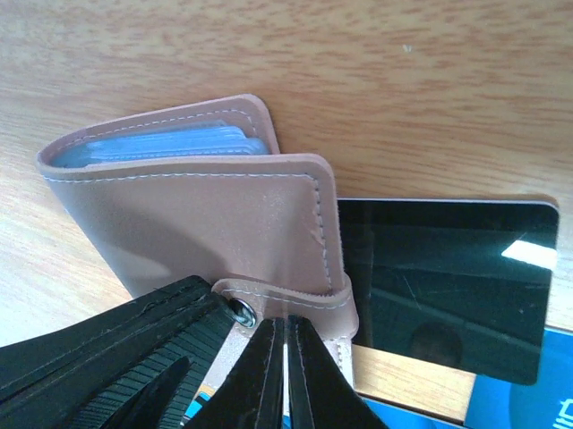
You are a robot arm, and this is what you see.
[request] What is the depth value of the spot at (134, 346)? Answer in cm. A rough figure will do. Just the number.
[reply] 8
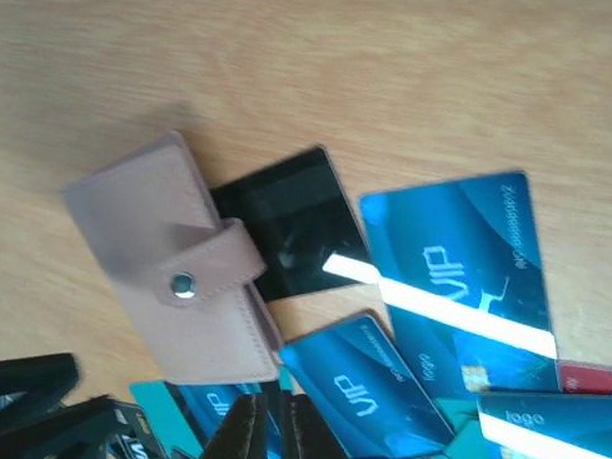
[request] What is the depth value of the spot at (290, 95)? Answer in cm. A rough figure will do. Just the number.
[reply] 17
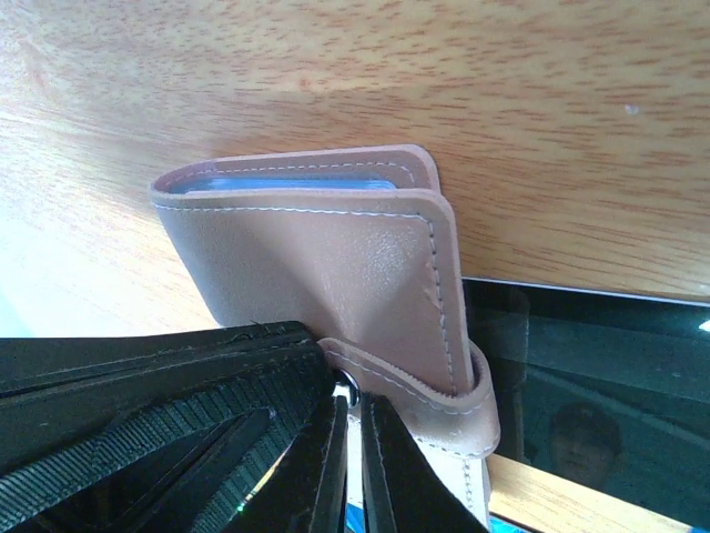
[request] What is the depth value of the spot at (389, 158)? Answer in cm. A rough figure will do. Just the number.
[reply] 8
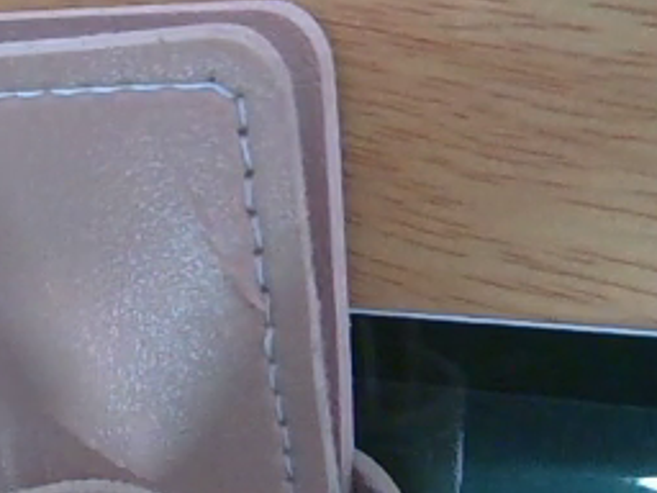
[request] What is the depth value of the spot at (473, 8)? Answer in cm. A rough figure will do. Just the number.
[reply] 8
